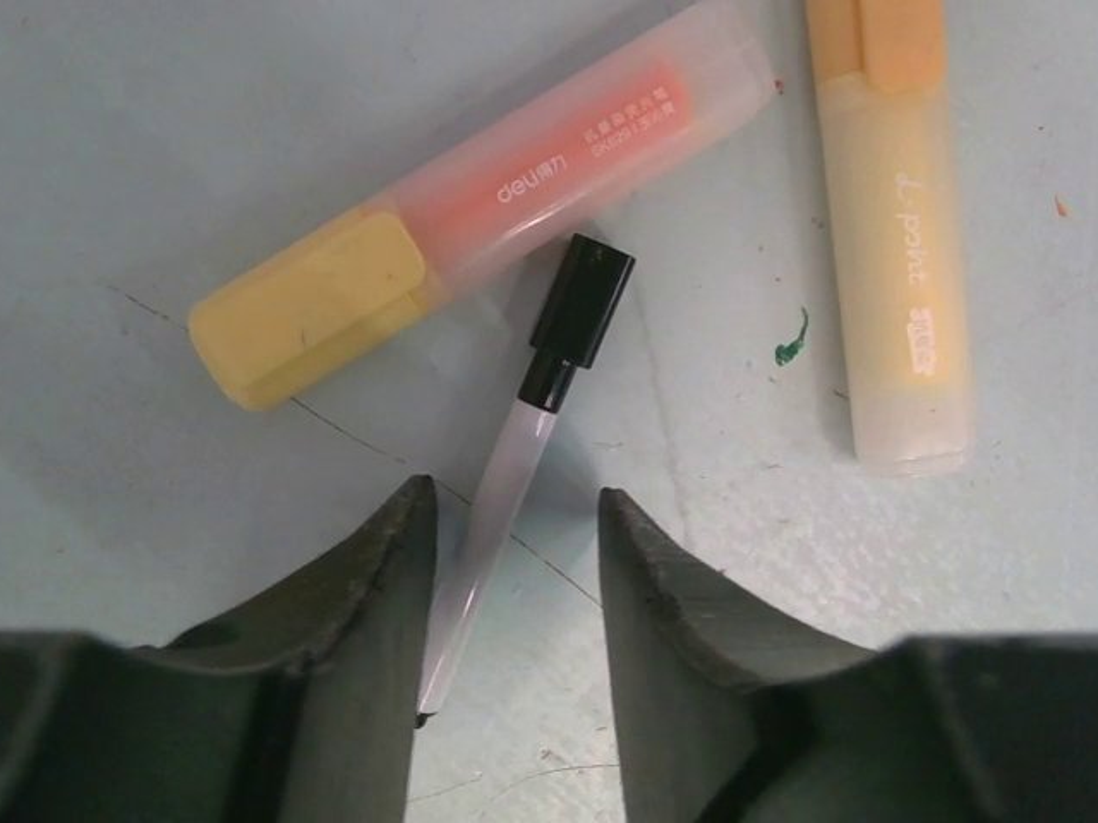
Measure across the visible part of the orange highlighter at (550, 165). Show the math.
Real size ≈ 11.7 cm
Edges: (210, 369), (759, 41)
Size in the image = sqrt((759 - 210)^2 + (369 - 41)^2) = 640 px
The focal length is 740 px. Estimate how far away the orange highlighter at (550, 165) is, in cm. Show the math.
Depth = focal length * real size / size in the image = 740 * 11.7 / 640 = 13.5 cm
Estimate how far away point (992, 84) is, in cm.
14.8
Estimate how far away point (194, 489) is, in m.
0.15
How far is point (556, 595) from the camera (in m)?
0.16
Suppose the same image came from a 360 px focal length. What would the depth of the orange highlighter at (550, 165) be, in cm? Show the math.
Depth = focal length * real size / size in the image = 360 * 11.7 / 640 = 6.6 cm
